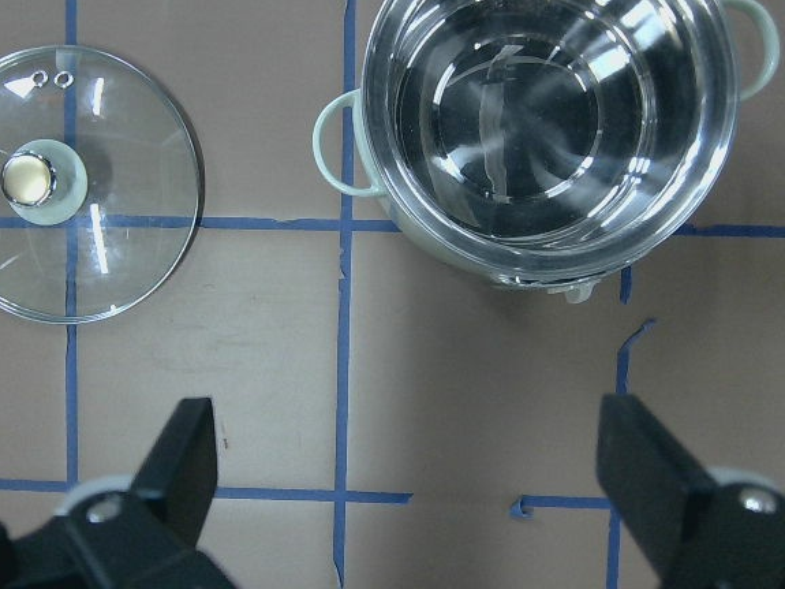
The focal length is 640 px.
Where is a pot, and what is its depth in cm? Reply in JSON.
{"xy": [546, 100], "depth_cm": 49.4}
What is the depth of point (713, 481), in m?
0.108
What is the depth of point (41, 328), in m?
0.563
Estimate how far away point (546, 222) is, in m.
0.494
